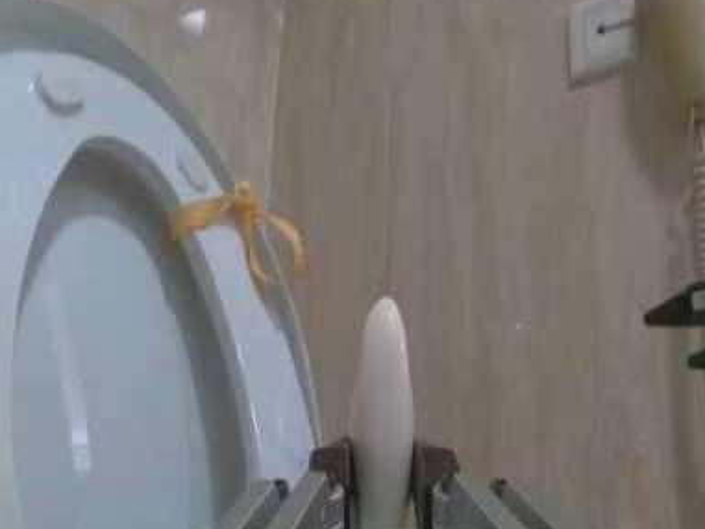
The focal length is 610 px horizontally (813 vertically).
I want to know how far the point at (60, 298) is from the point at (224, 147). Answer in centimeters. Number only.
59.3
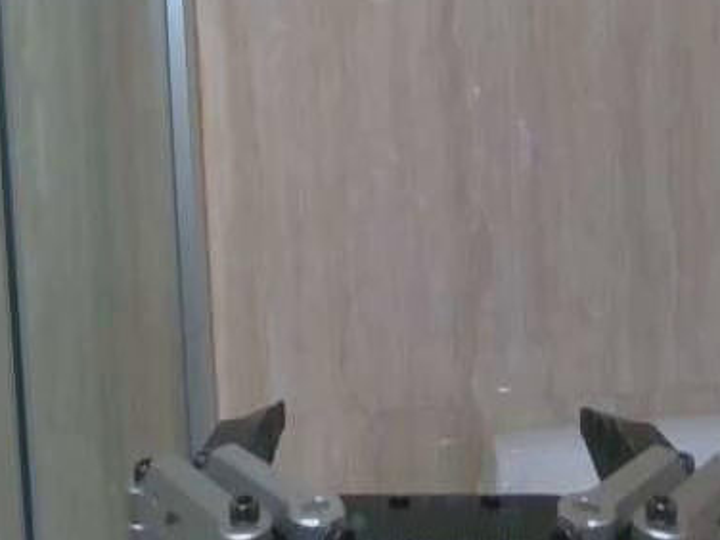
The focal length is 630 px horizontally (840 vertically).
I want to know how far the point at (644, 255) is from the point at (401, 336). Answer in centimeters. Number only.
35.0
